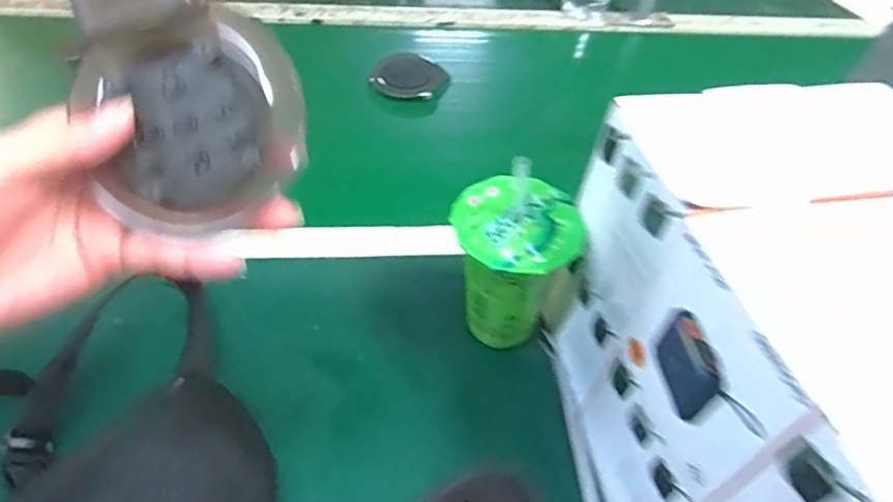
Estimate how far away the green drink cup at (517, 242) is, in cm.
44.6
